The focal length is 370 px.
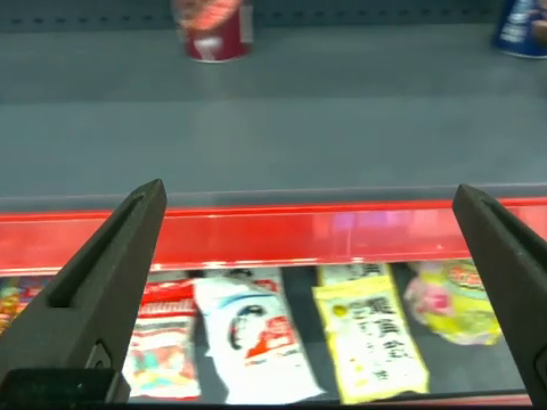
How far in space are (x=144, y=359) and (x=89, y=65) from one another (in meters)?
0.397

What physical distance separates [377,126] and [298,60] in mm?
133

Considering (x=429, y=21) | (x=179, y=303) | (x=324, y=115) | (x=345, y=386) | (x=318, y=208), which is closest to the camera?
(x=318, y=208)

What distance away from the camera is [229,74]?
0.348m

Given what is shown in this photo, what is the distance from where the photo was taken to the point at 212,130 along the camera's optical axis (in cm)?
27.8

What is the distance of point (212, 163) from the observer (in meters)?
0.247

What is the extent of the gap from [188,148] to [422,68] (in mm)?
237

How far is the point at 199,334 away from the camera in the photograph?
22.60 inches

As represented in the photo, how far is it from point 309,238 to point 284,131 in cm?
9.3

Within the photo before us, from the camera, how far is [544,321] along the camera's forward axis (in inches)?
3.22

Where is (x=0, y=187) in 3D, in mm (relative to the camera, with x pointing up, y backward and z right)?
(11, -234, -167)

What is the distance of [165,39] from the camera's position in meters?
0.414

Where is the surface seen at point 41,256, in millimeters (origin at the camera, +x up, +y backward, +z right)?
(-30, -220, -134)

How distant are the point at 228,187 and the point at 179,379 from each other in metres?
0.410

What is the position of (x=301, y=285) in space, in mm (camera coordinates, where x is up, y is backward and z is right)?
(-139, -641, 48)

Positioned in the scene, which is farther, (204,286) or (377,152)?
(204,286)

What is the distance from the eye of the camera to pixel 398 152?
253mm

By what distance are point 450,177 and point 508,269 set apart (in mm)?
147

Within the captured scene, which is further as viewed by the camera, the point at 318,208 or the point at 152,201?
the point at 318,208

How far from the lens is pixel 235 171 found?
24.0cm

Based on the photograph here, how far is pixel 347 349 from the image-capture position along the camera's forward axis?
21.45 inches

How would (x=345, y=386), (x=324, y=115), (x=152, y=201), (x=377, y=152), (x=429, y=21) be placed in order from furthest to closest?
(x=345, y=386), (x=429, y=21), (x=324, y=115), (x=377, y=152), (x=152, y=201)

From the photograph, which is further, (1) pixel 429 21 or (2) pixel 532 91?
(1) pixel 429 21
